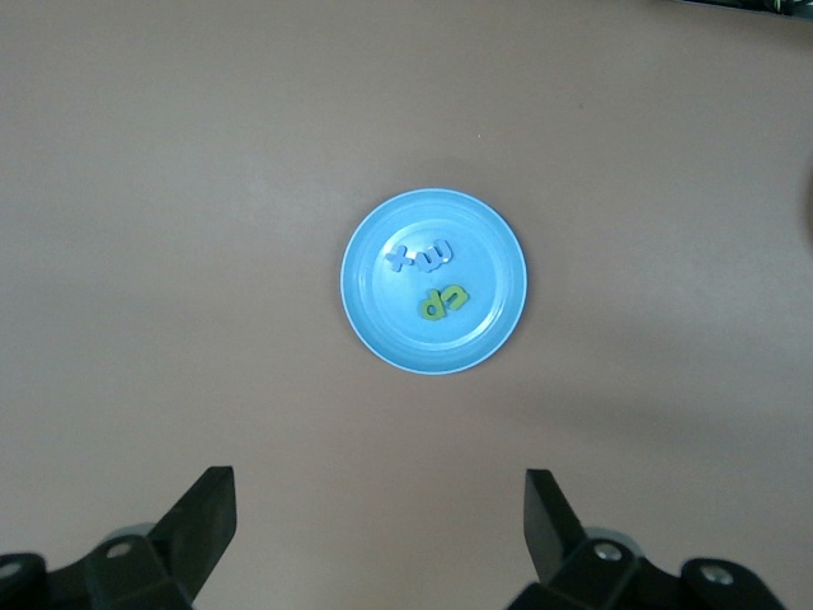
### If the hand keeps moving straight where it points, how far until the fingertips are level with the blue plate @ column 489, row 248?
0.380 metres.

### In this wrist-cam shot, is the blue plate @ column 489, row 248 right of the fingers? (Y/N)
Y.

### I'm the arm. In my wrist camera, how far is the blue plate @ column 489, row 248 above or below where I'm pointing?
0.096 metres up.

